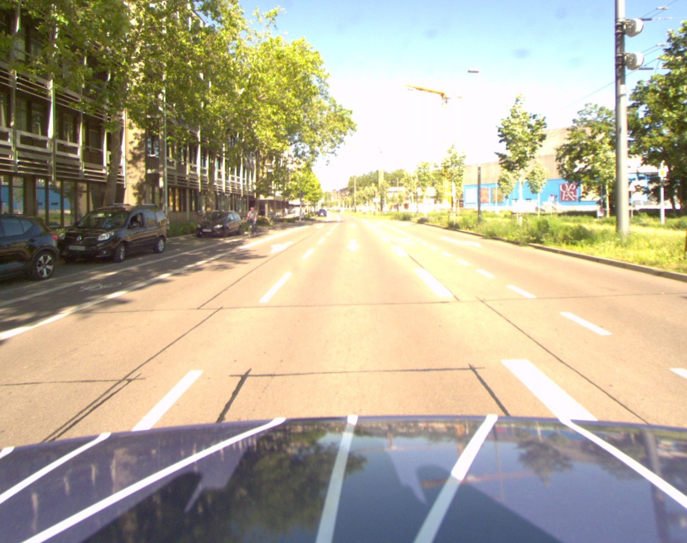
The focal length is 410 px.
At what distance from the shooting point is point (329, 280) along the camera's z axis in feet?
32.2

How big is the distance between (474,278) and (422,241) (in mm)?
9271

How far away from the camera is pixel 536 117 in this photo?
17.4m

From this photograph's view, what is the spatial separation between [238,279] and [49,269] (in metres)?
4.66

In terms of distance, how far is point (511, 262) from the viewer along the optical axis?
1151cm

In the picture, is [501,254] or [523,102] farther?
[523,102]

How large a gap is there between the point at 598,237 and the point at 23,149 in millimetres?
24967

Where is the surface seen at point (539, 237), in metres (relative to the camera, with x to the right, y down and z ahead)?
(6.90, -1.22, 14.30)

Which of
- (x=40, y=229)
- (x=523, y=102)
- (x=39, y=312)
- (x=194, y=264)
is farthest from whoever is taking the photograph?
(x=523, y=102)

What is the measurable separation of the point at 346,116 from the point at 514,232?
914 inches

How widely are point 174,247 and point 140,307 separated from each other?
11.7m

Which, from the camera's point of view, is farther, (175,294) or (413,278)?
(413,278)

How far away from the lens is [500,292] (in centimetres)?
788

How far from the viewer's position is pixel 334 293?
827 cm

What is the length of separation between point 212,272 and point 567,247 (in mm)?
10650

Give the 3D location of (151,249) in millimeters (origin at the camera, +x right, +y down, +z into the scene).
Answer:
(-6893, -845, 15095)

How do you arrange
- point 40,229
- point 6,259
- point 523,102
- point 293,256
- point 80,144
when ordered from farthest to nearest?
point 80,144, point 523,102, point 293,256, point 40,229, point 6,259

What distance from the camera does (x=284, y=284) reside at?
9340 mm

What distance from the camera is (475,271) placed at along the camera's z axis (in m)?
10.2

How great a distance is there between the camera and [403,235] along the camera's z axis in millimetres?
22396

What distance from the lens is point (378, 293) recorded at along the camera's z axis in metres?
8.15

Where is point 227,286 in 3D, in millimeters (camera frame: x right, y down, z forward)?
(-2552, 292, 9375)
